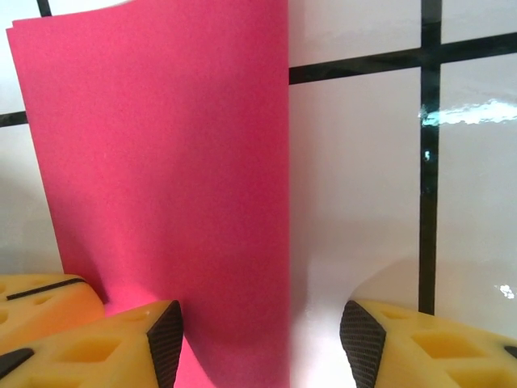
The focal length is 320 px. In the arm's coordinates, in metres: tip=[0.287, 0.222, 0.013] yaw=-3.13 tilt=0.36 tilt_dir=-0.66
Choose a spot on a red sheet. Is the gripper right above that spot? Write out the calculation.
Red sheet: at (155, 99)
Where the gripper would land: (266, 312)
Offset right in the picture ≈ -0.029 m
Offset up in the picture ≈ 0.061 m
Picture right, in the arm's axes = (cos(yaw), sin(yaw)) = (cos(-3.13), sin(-3.13)) = (-1.000, -0.012)
Picture up, in the arm's axes = (-sin(yaw), cos(yaw)) = (0.012, -1.000)
Move = offset right × picture right + offset up × picture up = -0.029 × (-1.000, -0.012) + 0.061 × (0.012, -1.000) = (0.030, -0.061) m
Goal = tip + move = (0.287, 0.222) + (0.030, -0.061) = (0.317, 0.161) m
Distance to move = √(0.030² + (-0.061)²) = 0.068 m
Lined up (within 0.02 m)? 0.068 ≥ 0.02, so no
